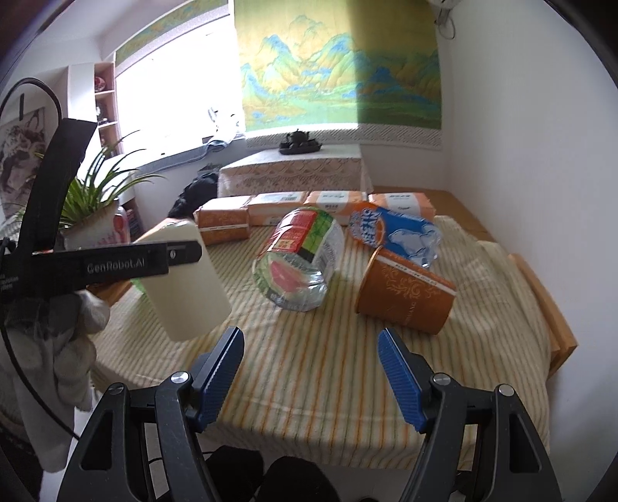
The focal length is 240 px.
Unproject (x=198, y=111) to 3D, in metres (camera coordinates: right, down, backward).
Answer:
(-1.069, -1.494, -1.721)

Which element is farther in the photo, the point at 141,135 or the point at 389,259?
the point at 141,135

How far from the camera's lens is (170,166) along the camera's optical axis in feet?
6.076

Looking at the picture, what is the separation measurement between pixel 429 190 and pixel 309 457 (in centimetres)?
184.6

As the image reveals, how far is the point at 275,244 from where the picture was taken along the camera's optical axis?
23.1cm

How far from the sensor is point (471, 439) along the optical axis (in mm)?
118

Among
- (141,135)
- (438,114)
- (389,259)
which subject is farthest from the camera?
(141,135)

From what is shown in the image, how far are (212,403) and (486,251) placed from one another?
1.406ft

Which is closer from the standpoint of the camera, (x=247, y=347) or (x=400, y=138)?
(x=247, y=347)

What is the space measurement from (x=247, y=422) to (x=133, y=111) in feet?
10.103

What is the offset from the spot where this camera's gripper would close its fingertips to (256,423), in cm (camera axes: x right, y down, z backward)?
(-4.5, 8.7, -2.9)

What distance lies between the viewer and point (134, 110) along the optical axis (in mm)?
1654

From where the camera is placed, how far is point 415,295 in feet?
0.644

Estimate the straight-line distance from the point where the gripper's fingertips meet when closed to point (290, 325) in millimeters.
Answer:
122

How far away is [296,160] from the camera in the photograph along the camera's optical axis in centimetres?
103.4

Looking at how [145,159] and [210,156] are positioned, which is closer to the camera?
[210,156]

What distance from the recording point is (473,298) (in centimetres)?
24.4

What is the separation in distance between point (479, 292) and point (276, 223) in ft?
1.201

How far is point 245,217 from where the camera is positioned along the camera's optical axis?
1.278ft

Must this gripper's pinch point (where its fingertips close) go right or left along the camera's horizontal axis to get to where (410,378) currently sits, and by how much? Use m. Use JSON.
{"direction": "right", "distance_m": 0.035}

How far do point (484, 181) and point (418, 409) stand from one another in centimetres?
144.4

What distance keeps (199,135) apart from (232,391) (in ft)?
8.511

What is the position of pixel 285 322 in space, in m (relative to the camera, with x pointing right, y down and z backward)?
(-0.027, 0.058, -0.251)

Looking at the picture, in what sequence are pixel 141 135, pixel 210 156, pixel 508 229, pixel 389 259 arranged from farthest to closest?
pixel 141 135
pixel 210 156
pixel 508 229
pixel 389 259

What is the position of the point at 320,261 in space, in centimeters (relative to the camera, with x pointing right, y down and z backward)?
(1.0, -0.7, -22.9)

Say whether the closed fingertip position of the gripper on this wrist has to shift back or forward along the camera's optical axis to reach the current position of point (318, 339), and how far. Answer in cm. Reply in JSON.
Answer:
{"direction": "forward", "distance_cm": 10.0}

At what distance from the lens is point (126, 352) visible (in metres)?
0.211
